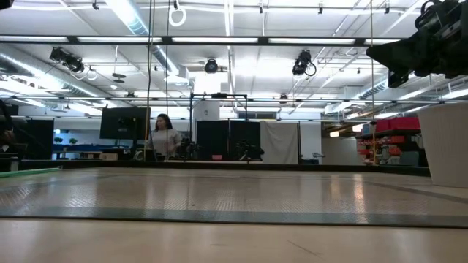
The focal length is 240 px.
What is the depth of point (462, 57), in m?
0.363
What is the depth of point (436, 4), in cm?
38.1
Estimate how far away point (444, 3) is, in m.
0.374
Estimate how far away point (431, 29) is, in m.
0.397
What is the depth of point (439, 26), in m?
0.382
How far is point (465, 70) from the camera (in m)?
0.373
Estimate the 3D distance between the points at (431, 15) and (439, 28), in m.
0.027
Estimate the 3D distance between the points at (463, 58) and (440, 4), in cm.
9.6
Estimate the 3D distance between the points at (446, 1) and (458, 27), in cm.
10.3
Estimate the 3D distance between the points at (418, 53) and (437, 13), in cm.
7.6
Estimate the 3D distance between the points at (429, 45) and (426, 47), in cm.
0.7
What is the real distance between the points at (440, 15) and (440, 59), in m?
0.073
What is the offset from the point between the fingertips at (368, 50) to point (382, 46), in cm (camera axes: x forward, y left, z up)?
-1.2, -1.6, 0.3
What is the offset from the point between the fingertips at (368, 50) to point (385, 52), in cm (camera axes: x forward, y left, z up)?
-1.5, -1.8, -0.7
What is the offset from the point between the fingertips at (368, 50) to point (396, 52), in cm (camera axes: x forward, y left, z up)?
-2.1, -3.3, -1.1
